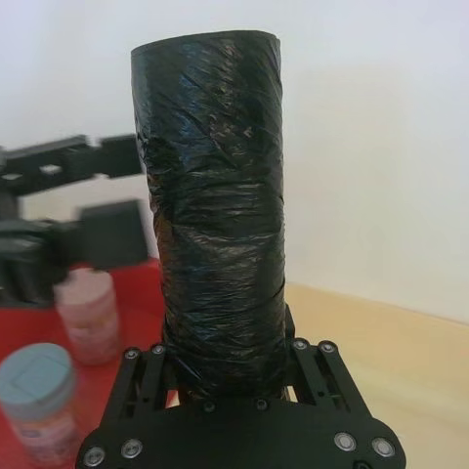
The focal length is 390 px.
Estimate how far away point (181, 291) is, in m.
0.120
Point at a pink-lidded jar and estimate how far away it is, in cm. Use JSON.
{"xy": [85, 298], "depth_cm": 32.1}
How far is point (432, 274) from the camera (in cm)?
29.1
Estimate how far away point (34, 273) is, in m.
0.098
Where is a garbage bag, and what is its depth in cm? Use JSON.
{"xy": [206, 90], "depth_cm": 9.4}
